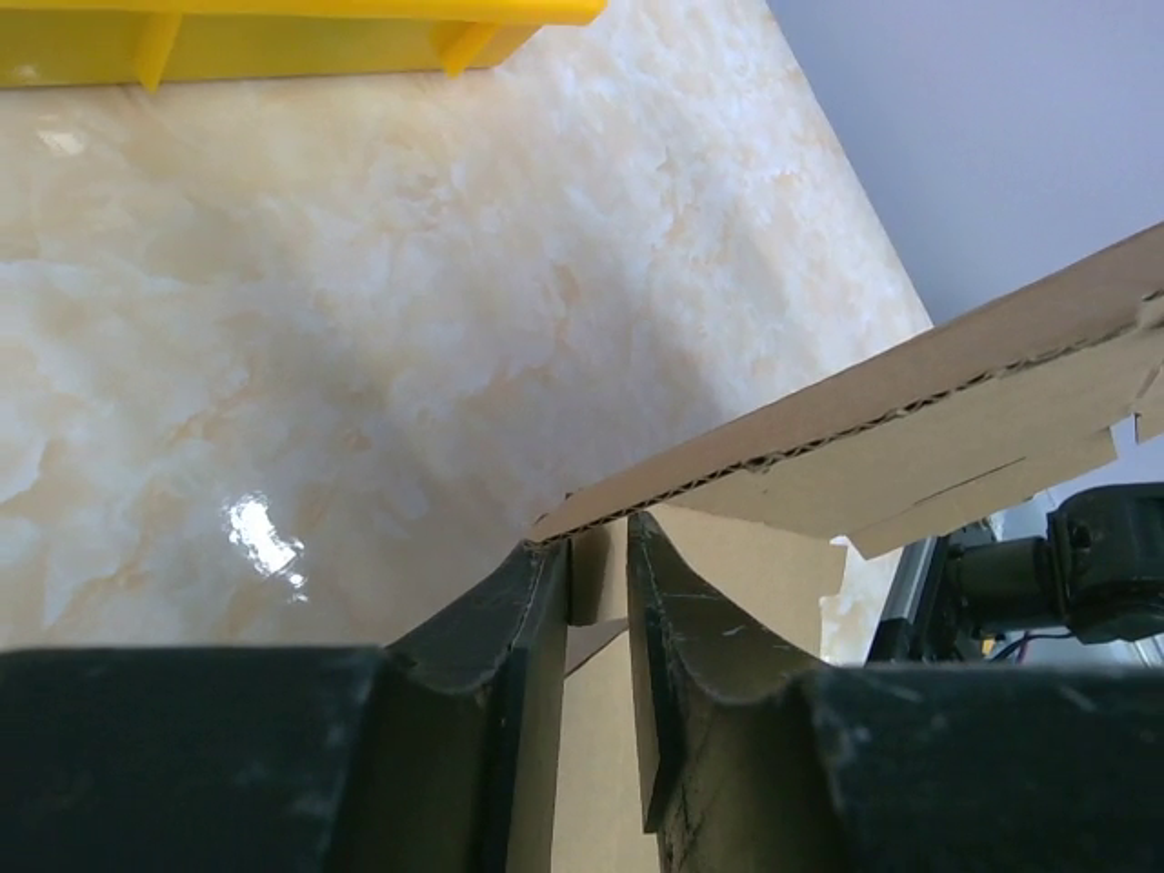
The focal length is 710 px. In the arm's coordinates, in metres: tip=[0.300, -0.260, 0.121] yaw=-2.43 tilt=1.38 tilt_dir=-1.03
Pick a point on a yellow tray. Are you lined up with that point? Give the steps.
Yellow tray: pixel (55, 40)
Spot straight below the gripper: (373, 609)
Offset right in the picture ~ -0.120 m
Offset up in the picture ~ 0.118 m
Picture right, in the arm's axes = (cos(yaw), sin(yaw)) = (cos(-2.43), sin(-2.43)) = (-0.757, -0.653)
Picture up, in the arm's axes = (-sin(yaw), cos(yaw)) = (0.653, -0.757)
Move = offset right * picture right + offset up * picture up = -0.120 * (-0.757, -0.653) + 0.118 * (0.653, -0.757) = (0.168, -0.011) m
New position = tip + move = (0.300, -0.260) + (0.168, -0.011) = (0.468, -0.271) m
Length of the move = sqrt(0.168**2 + (-0.011)**2) = 0.168 m
Lined up (within 0.02 m)? 0.168 >= 0.02, so no
